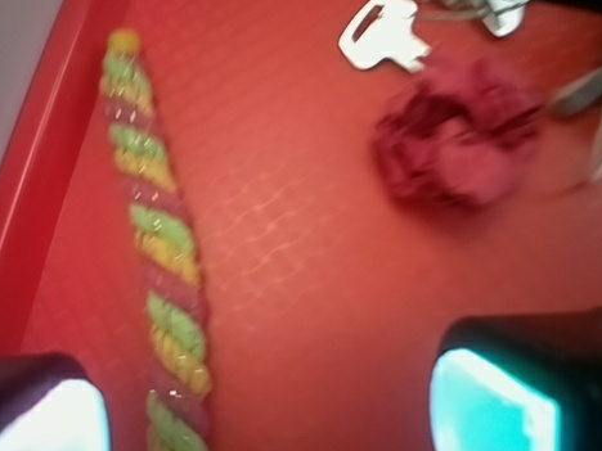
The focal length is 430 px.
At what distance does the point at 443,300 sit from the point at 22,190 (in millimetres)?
147

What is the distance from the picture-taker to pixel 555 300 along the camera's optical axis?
147 mm

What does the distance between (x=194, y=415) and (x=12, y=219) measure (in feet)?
0.29

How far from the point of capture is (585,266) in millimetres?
149

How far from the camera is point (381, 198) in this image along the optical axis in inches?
5.91

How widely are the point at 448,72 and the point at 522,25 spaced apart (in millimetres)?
77

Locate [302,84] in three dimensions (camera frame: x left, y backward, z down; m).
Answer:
(-0.001, -0.157, -0.053)

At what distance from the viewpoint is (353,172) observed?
0.497ft

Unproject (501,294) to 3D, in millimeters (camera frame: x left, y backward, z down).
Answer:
(-67, -146, 23)

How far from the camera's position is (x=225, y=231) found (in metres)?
0.14

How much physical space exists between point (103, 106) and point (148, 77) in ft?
0.07

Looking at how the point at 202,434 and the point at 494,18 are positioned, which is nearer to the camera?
the point at 202,434

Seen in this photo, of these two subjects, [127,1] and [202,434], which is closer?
[202,434]

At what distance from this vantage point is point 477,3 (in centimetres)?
16.3

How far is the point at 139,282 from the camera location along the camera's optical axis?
14.1cm

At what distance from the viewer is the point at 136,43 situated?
0.15 m

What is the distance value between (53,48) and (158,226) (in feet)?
0.26

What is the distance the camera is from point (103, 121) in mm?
150

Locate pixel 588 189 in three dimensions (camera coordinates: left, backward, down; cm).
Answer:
(-10.4, -15.5, -1.3)

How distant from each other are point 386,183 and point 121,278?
98 mm
